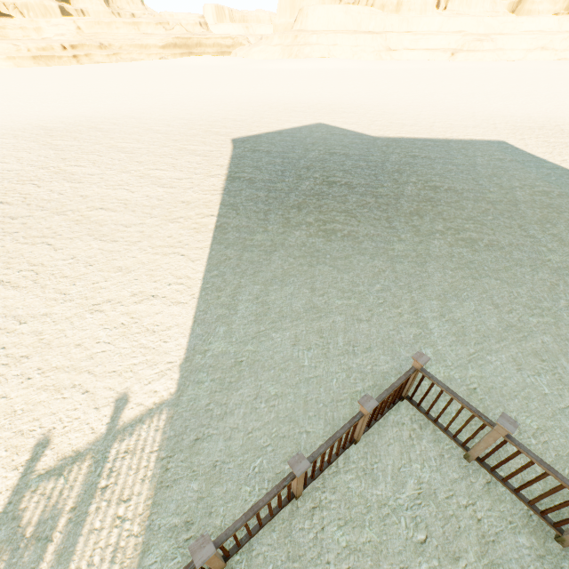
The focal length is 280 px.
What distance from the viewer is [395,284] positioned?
6297 mm

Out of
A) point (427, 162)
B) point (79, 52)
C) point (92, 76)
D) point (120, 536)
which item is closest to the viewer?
point (120, 536)

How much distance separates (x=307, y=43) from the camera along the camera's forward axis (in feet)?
204

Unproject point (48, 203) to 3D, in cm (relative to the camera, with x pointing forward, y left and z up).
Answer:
(950, 788, 272)

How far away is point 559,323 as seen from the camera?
17.8 ft

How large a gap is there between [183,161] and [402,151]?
1029 cm

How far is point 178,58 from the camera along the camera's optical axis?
7156 cm

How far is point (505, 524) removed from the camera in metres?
3.17

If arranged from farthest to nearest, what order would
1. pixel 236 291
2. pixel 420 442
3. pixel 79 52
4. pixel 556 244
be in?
pixel 79 52 > pixel 556 244 > pixel 236 291 > pixel 420 442

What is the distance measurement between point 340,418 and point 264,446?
1136 mm

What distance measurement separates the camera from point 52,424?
13.2 feet

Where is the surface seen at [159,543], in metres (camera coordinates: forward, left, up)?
(3.06, 1.34, -2.79)

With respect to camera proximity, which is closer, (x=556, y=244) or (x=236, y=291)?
(x=236, y=291)

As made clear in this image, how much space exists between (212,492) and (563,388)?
5.34m

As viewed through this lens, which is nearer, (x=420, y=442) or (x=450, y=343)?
(x=420, y=442)

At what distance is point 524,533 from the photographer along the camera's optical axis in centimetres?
311

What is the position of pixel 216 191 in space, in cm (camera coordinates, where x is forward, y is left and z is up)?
(1018, 243, 332)

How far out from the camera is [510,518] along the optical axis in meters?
3.21

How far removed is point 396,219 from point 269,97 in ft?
80.5

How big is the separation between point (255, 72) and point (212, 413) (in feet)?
188

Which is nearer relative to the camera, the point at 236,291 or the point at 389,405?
the point at 389,405

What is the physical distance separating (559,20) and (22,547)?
4809 inches

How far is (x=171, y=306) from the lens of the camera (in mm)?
5793
